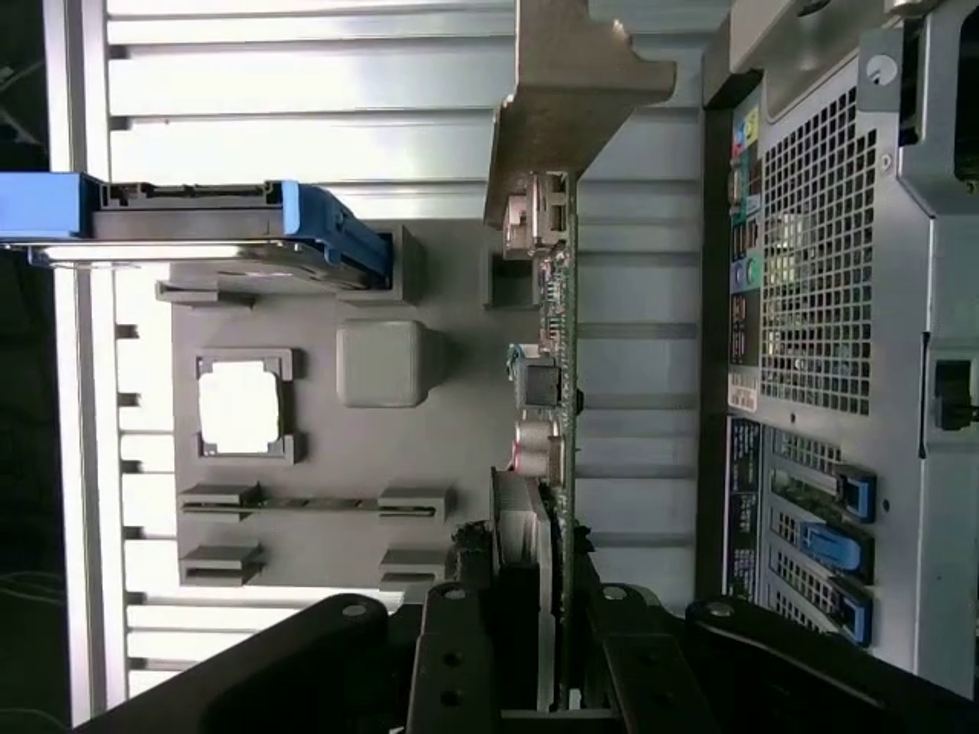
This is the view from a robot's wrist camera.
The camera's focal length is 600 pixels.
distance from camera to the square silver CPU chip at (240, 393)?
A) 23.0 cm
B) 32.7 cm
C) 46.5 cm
B
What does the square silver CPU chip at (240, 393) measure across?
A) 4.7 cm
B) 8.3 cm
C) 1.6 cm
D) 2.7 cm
A
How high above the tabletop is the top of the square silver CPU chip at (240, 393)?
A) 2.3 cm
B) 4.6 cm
A
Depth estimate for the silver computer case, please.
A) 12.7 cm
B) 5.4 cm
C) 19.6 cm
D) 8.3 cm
C
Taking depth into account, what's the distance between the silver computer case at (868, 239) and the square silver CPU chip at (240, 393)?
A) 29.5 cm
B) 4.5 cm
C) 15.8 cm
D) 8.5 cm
A
